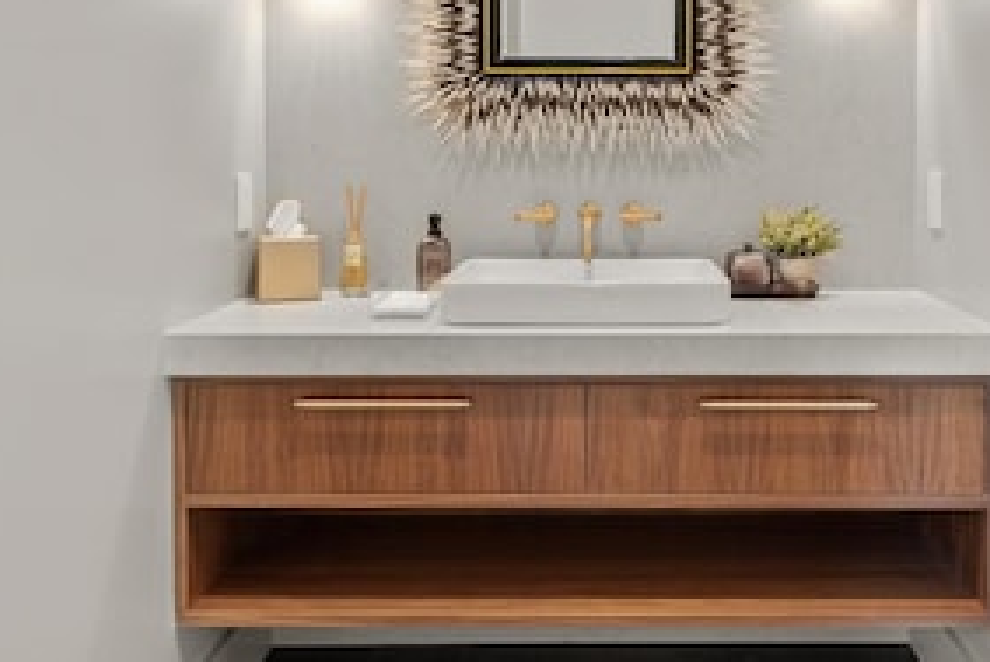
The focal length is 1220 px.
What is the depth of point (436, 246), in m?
2.586
